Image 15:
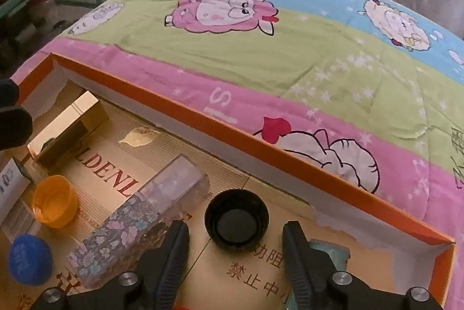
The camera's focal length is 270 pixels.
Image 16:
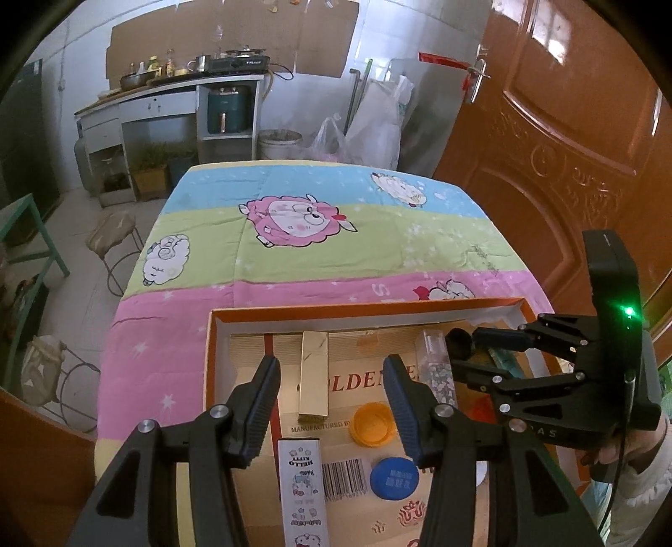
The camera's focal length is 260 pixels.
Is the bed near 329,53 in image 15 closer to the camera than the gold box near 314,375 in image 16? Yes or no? no
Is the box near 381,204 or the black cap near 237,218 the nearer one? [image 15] the box
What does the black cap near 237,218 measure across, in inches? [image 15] 1.2 inches
